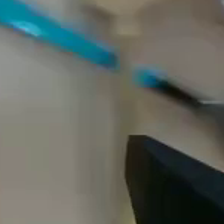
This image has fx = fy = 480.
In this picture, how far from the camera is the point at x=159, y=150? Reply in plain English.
Depth: 10.5 cm.
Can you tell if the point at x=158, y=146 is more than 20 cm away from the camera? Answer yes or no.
No
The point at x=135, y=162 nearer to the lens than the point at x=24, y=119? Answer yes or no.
Yes
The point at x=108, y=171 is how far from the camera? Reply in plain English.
Around 16.9 cm.
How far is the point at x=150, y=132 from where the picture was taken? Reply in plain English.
Approximately 17.0 cm.
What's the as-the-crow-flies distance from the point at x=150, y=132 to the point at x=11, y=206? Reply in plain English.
roughly 5.3 cm
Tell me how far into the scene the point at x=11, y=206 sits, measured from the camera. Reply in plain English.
16.4 cm, roughly.
